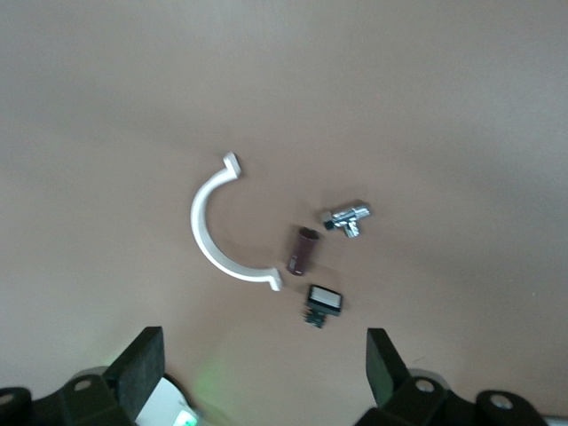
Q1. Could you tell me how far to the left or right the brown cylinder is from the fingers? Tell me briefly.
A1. 38 mm right, roughly.

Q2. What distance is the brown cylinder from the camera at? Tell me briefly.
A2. 451 mm.

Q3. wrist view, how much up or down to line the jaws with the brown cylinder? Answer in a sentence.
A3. Go 10 mm up.

